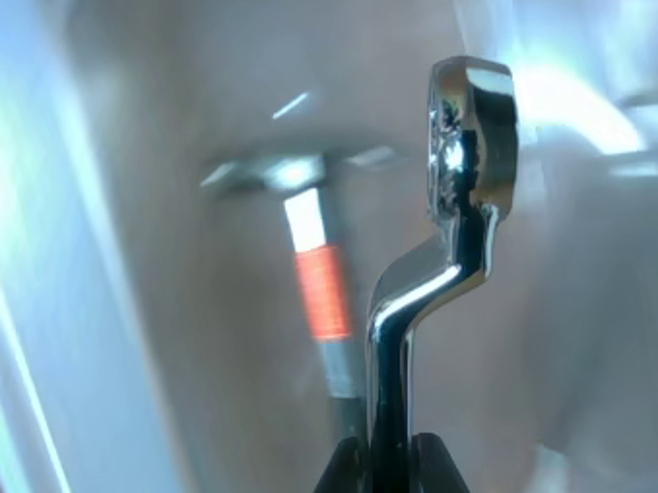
Looking at this photo, what's the depth of pixel (466, 173)?
7.7 cm

Give me the depth of pixel (457, 235).
8.1 cm

Camera-to-pixel (633, 65) range?
26.4 cm

I need to know if pixel (45, 200) is closer than 11 cm to the camera. Return a boolean.
false

Distance of pixel (30, 379) from camera < 40 cm? Return a boolean.
true

Check whether the distance from the camera to pixel (459, 212) is below 6 cm. Return a boolean.
false

